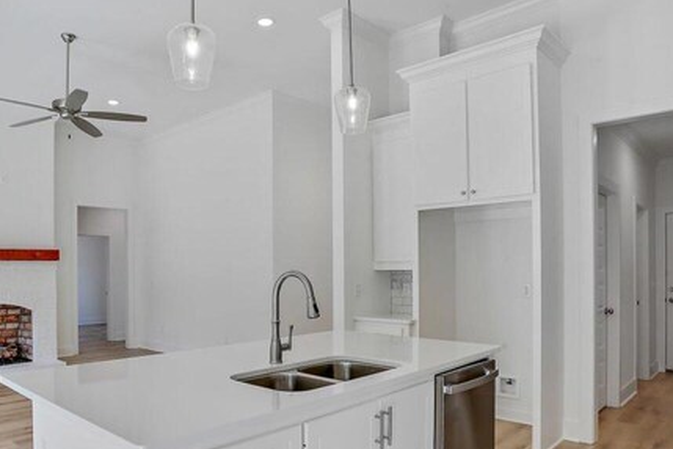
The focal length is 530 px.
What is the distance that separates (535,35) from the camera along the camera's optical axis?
3728mm

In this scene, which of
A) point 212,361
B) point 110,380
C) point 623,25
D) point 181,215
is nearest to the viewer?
point 110,380

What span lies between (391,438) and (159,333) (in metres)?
6.38

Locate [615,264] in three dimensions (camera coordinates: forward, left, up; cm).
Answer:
(512, -254, -38)

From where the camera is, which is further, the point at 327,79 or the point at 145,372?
the point at 327,79

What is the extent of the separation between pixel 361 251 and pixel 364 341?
1.85 metres

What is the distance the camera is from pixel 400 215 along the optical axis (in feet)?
15.2

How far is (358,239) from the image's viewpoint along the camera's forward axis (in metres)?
4.62

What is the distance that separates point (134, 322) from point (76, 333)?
87cm

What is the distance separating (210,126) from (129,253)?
2.59 m

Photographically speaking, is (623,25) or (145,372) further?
(623,25)

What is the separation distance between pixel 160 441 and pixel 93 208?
8.18 m

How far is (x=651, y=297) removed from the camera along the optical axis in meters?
6.78

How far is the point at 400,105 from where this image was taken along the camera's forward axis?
504cm

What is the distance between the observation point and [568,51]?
415cm

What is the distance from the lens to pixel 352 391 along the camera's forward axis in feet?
5.82

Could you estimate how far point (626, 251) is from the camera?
560cm

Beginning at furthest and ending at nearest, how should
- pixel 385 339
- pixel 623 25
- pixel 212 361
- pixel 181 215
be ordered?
pixel 181 215
pixel 623 25
pixel 385 339
pixel 212 361

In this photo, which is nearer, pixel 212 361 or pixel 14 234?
pixel 212 361

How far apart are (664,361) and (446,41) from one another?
4953mm

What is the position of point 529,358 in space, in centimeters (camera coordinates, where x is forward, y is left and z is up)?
(442, -156, -110)

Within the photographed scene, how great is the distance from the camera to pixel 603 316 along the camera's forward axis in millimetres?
5036

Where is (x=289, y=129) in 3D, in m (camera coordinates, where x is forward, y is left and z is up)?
(6.40, 0.57, 1.11)
